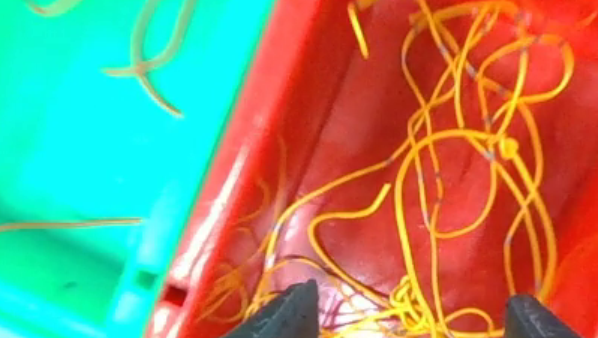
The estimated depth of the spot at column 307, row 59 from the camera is 17.9 centimetres.
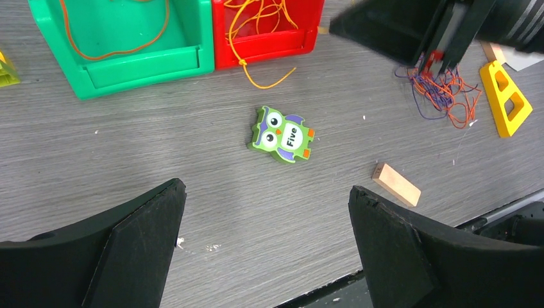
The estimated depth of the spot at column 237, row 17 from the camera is 30.6 centimetres.
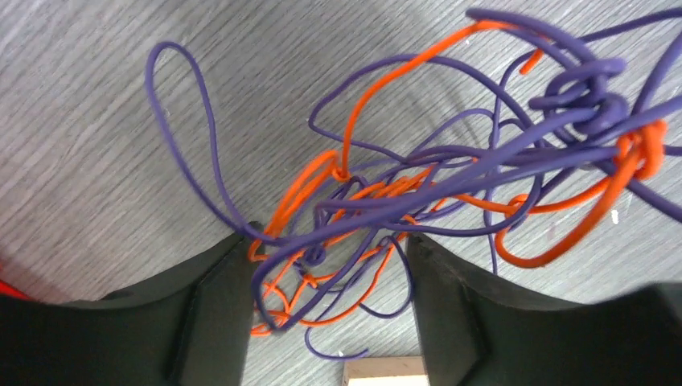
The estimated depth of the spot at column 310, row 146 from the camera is 14.3 centimetres.
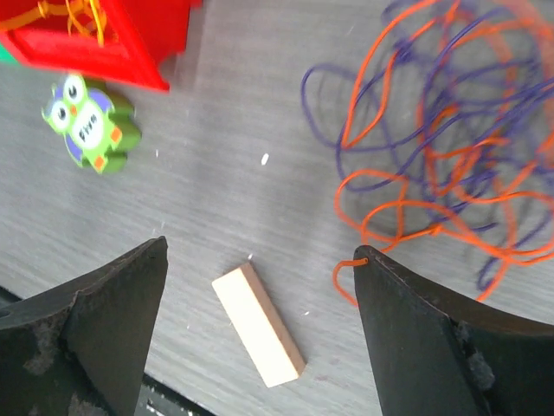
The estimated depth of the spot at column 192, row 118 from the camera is 23.9 centimetres.
